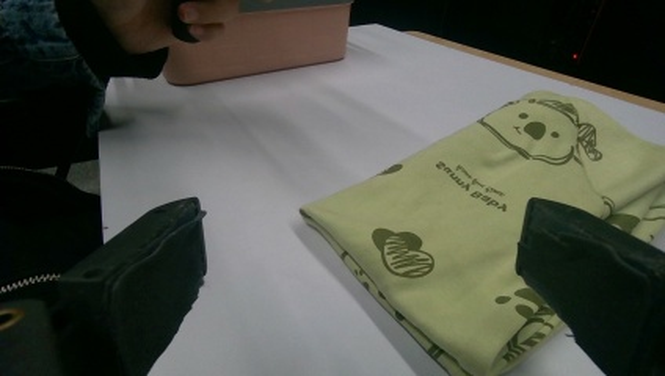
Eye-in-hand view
(1) distance pixel (94, 229) and pixel (512, 226)
Report lengths in cm.
Solution: 25.4 centimeters
(2) Give the depth of pixel (458, 245) relative to the camera. Report lengths in cm.
Solution: 17.0 centimeters
(3) How far is it from pixel (411, 325) over to pixel (554, 33) in cm?
Solution: 149.5 centimeters
